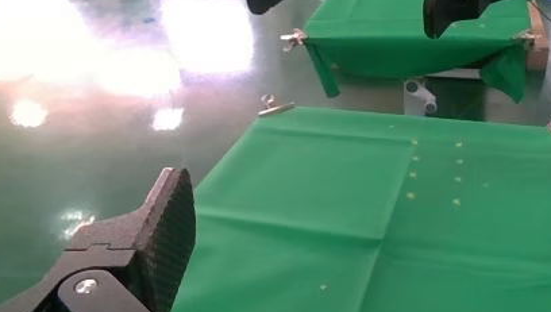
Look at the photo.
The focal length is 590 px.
the spot at (385, 26) z-depth (feet): 5.6
the spot at (41, 66) z-depth (feet): 11.5
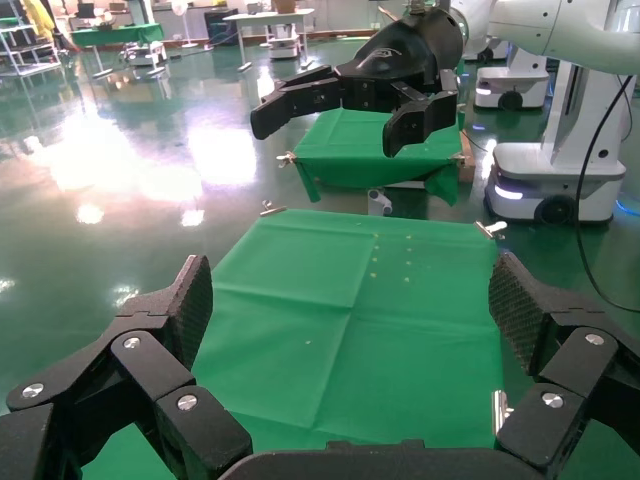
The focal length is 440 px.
the spot at (588, 111) z-depth (feet): 7.0
the spot at (301, 410) z-depth (feet): 2.3
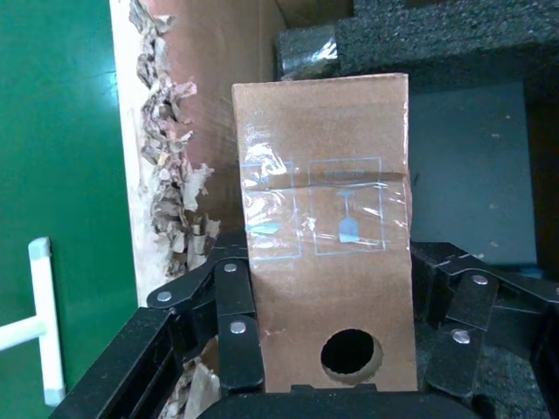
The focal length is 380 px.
the spot at (499, 181) z-depth (feet): 2.0
the spot at (23, 28) z-depth (feet): 1.5
